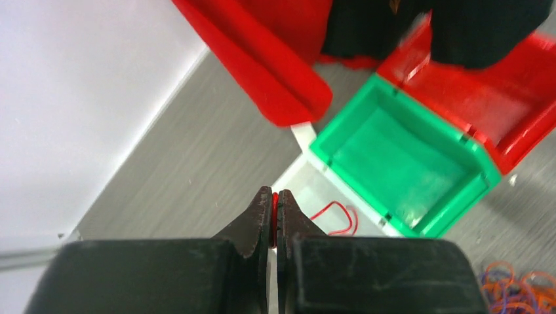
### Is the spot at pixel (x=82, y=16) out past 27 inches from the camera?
no

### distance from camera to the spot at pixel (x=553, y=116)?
Around 29.6 centimetres.

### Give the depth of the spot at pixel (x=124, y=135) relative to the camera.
Looks like 56.1 centimetres.

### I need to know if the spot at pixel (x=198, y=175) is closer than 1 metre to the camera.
yes

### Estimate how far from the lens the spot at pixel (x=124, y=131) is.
55.6 centimetres from the camera.

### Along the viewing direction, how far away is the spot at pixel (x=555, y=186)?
The spot at pixel (x=555, y=186) sits about 31.6 centimetres away.

